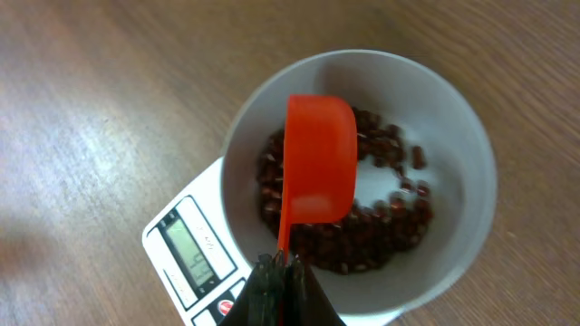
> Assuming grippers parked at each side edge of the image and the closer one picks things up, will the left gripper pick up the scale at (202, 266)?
Yes
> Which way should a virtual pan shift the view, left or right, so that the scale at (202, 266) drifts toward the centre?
Left
